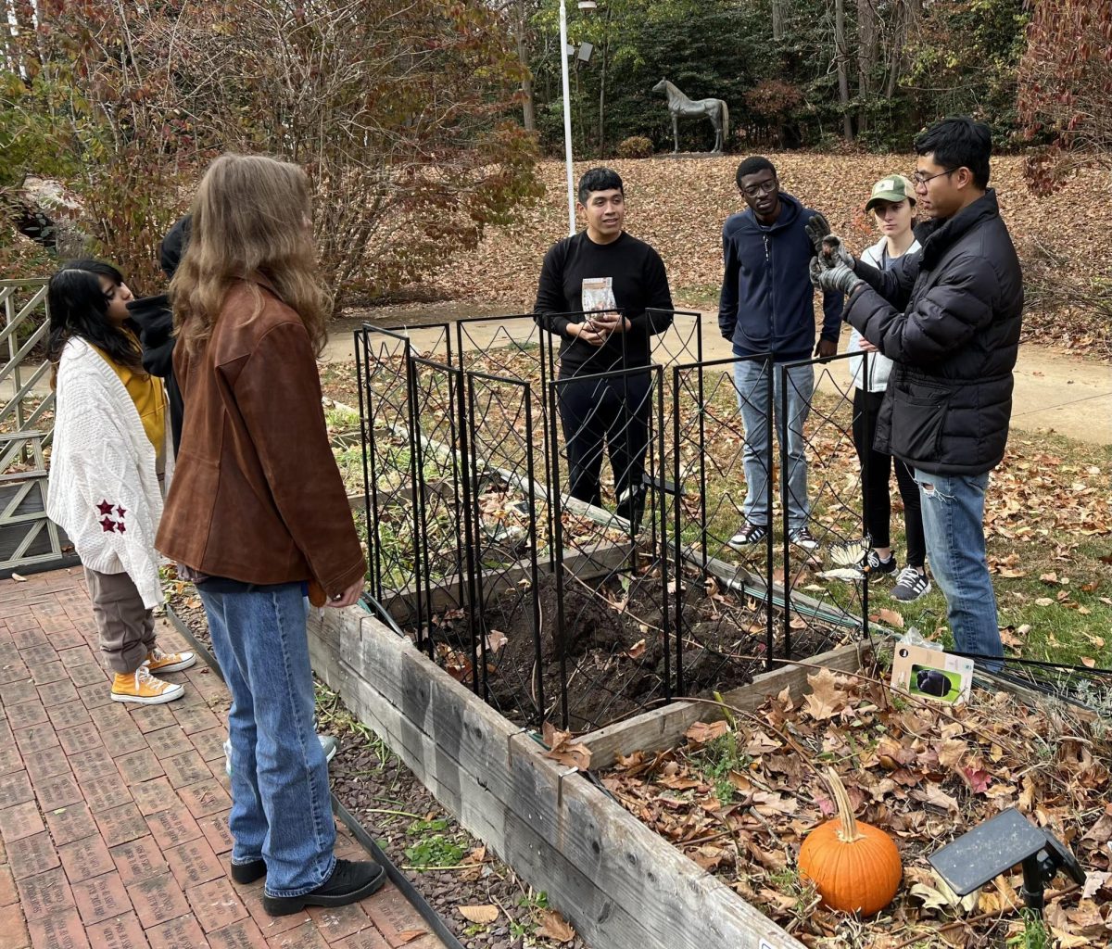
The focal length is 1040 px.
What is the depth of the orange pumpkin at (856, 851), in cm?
249.8
